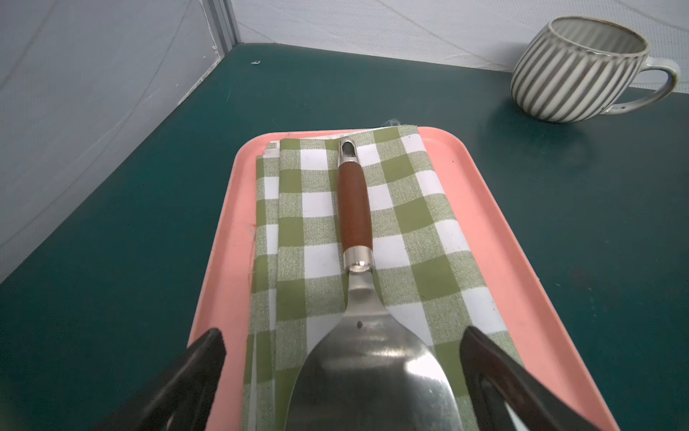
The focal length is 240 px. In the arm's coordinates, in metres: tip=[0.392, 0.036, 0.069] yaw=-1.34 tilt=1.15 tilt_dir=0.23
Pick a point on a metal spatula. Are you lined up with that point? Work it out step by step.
Metal spatula: pixel (371, 380)
Going straight down, the gripper lands at: (341, 359)
Offset right in the image ≈ 0.015 m
Offset up in the image ≈ -0.008 m
Image right, in the arm's axes = (cos(yaw), sin(yaw)) = (cos(-1.34), sin(-1.34)) = (0.229, -0.973)
Image up, in the arm's axes = (-sin(yaw), cos(yaw)) = (0.973, 0.229)
Move = offset right × image right + offset up × image up = 0.015 × (0.229, -0.973) + (-0.008) × (0.973, 0.229) = (-0.004, -0.016) m
New position = tip + move = (0.392, 0.036) + (-0.004, -0.016) = (0.388, 0.020) m
Length of the move = √((-0.004)² + (-0.016)²) = 0.016 m
Lined up (within 0.02 m)? 0.016 < 0.02, so yes
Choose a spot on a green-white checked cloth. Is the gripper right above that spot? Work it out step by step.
Green-white checked cloth: pixel (431, 289)
Going straight down, the gripper lands at: (341, 359)
Offset right in the image ≈ 0.057 m
Offset up in the image ≈ 0.039 m
Image right, in the arm's axes = (cos(yaw), sin(yaw)) = (cos(-1.34), sin(-1.34)) = (0.229, -0.973)
Image up, in the arm's axes = (-sin(yaw), cos(yaw)) = (0.973, 0.229)
Move = offset right × image right + offset up × image up = 0.057 × (0.229, -0.973) + 0.039 × (0.973, 0.229) = (0.051, -0.047) m
New position = tip + move = (0.392, 0.036) + (0.051, -0.047) = (0.443, -0.011) m
Length of the move = √(0.051² + (-0.047)²) = 0.069 m
Lined up (within 0.02 m)? 0.069 ≥ 0.02, so no
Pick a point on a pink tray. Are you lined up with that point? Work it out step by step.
Pink tray: pixel (553, 362)
Going straight down, the gripper lands at: (341, 359)
Offset right in the image ≈ 0.125 m
Offset up in the image ≈ 0.002 m
Image right, in the arm's axes = (cos(yaw), sin(yaw)) = (cos(-1.34), sin(-1.34)) = (0.229, -0.973)
Image up, in the arm's axes = (-sin(yaw), cos(yaw)) = (0.973, 0.229)
Move = offset right × image right + offset up × image up = 0.125 × (0.229, -0.973) + 0.002 × (0.973, 0.229) = (0.031, -0.121) m
New position = tip + move = (0.392, 0.036) + (0.031, -0.121) = (0.423, -0.085) m
Length of the move = √(0.031² + (-0.121)²) = 0.125 m
Lined up (within 0.02 m)? 0.125 ≥ 0.02, so no
